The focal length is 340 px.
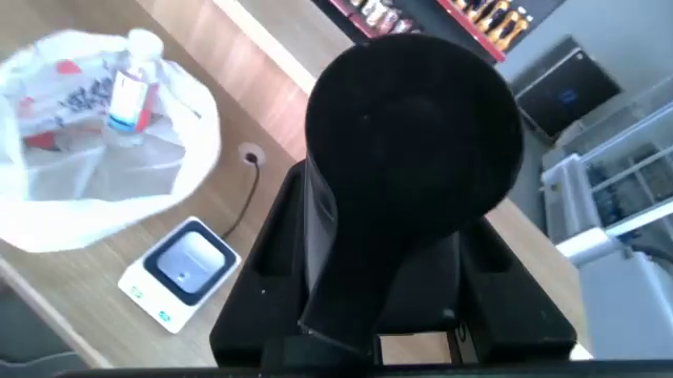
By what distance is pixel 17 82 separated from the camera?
39.2 cm

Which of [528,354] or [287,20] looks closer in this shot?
[528,354]

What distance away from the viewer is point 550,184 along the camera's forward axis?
11.775 ft

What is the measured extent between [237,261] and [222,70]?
425 millimetres

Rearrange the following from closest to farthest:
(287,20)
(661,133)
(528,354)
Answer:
(528,354) < (287,20) < (661,133)

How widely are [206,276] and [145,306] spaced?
0.077m

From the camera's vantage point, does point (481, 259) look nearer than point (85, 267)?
Yes

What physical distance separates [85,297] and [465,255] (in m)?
0.480

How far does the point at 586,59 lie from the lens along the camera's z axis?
3.817 meters

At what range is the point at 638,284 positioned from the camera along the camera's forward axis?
7.220 ft

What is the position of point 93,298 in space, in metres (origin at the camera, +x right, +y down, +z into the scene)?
(-0.296, 0.137, 0.412)

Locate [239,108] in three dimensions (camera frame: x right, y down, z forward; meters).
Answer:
(-0.201, -0.164, 0.713)

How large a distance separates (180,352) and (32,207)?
0.780ft

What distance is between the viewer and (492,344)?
6.7 cm

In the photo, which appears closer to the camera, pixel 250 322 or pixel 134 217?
pixel 250 322

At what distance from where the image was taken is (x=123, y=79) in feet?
1.485

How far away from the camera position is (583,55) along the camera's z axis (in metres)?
3.804

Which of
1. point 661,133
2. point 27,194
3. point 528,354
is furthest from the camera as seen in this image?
point 661,133

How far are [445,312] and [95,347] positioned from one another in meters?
0.465

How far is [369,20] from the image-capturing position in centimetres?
200.0

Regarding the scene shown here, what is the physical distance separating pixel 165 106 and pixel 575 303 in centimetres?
70.6

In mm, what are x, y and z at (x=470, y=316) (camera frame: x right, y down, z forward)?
(30, 29, 77)

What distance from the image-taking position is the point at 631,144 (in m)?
3.420
